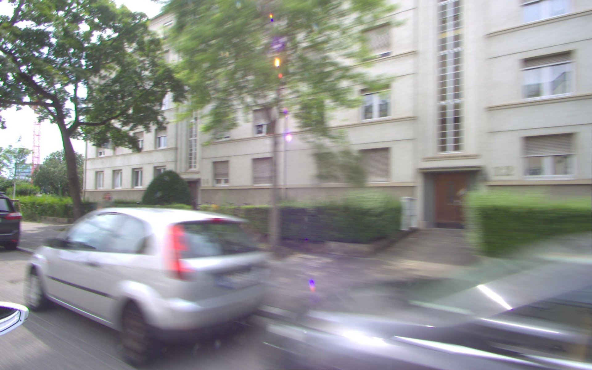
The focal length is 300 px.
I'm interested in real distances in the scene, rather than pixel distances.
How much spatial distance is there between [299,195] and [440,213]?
7.37 m

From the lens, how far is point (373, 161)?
15365 millimetres

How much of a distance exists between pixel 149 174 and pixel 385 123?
19.6 m

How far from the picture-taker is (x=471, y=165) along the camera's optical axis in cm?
1303

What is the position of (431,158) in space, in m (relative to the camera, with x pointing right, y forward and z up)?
(6.17, 13.80, 1.41)

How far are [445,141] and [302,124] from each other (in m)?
8.91

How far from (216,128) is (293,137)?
8.64 metres

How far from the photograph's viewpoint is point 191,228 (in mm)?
3162

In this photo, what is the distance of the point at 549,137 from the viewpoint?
38.4ft

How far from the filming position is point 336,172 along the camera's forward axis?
16.3m

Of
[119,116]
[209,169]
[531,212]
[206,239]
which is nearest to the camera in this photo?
[206,239]

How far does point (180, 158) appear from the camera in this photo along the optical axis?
76.4 ft

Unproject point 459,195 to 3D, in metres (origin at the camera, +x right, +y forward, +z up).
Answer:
(7.34, 13.61, -0.19)

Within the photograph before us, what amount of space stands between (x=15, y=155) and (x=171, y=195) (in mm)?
12355

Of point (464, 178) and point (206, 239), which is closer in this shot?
point (206, 239)

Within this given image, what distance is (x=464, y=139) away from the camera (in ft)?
44.2

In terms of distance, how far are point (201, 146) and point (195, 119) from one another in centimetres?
1434

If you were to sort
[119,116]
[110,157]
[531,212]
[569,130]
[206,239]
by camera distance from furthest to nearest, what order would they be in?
1. [110,157]
2. [119,116]
3. [569,130]
4. [531,212]
5. [206,239]

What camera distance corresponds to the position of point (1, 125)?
1553 cm

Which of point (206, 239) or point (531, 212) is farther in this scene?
point (531, 212)

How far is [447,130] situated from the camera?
16180 mm

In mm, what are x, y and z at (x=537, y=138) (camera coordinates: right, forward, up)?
(9496, 11935, 1986)

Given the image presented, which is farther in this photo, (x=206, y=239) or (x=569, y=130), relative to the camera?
(x=569, y=130)
